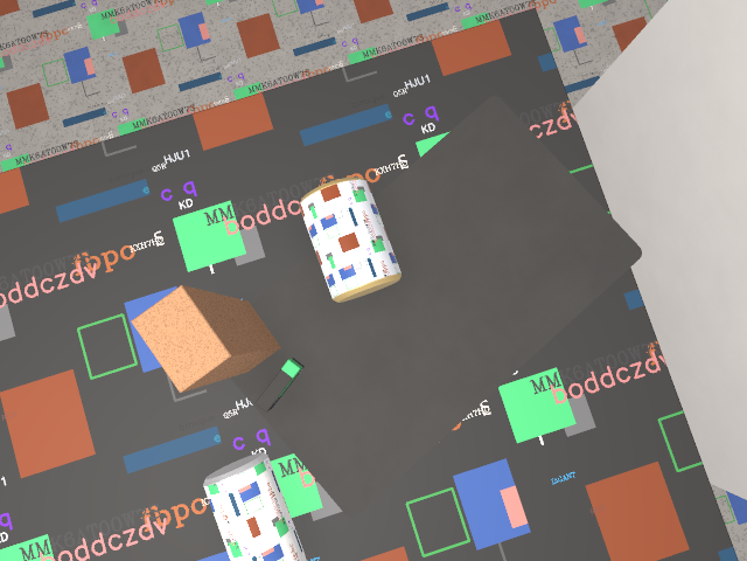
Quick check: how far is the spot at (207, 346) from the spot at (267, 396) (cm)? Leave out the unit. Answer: 18
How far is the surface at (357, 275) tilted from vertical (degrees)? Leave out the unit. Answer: 82
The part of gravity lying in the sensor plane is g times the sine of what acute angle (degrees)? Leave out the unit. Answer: 5
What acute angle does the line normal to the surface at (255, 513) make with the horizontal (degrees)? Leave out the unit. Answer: 68
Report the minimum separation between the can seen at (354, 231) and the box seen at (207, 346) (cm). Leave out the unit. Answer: 8
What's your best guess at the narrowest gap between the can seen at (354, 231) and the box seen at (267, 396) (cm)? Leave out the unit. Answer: 7
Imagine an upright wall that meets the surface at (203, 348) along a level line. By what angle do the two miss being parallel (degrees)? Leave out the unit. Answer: 90
